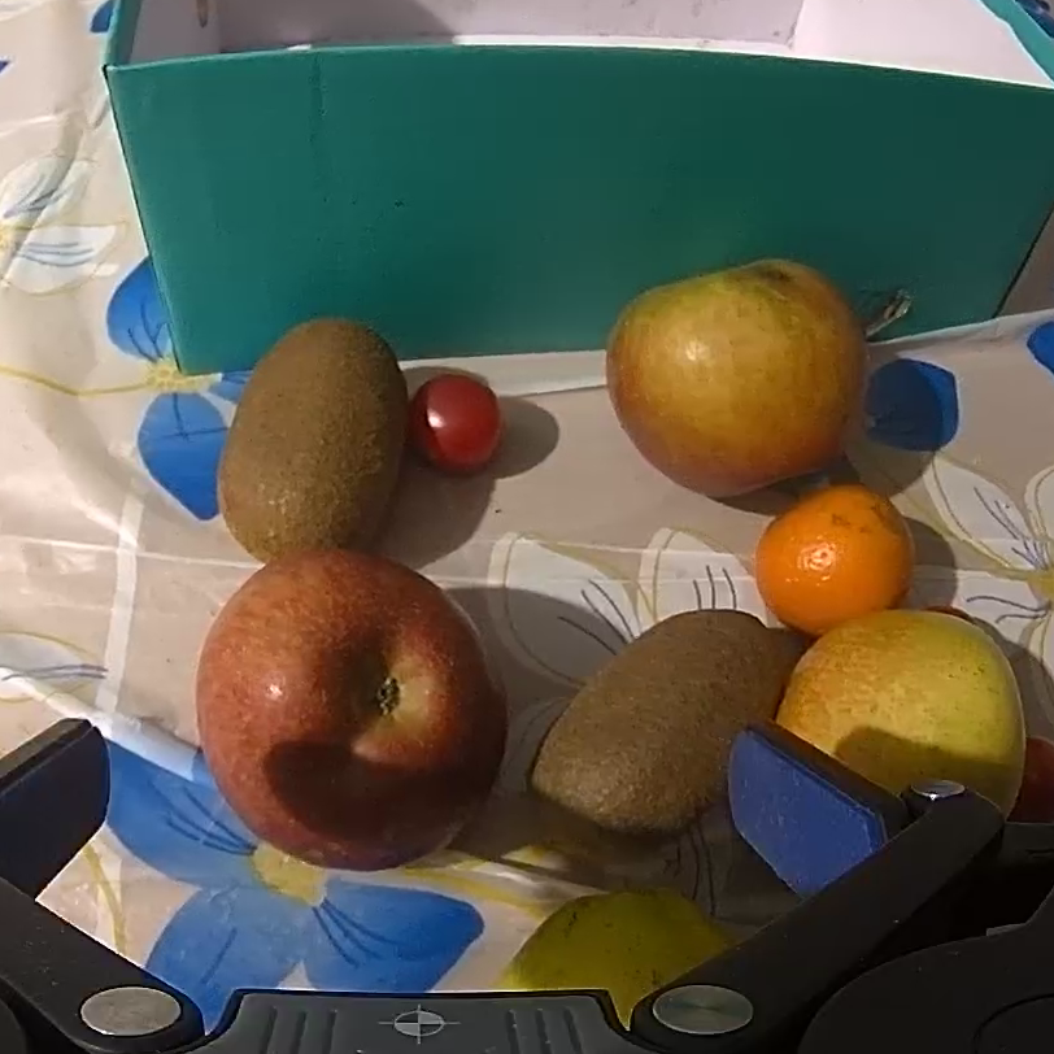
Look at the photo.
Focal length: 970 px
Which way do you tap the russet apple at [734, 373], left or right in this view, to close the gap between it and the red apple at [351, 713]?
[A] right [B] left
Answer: [B] left
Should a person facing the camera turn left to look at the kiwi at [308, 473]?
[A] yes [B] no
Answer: [B] no
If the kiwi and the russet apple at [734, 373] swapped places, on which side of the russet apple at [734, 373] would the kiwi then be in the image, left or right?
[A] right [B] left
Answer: [A] right
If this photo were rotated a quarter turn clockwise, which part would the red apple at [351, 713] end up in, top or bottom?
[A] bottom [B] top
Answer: [B] top
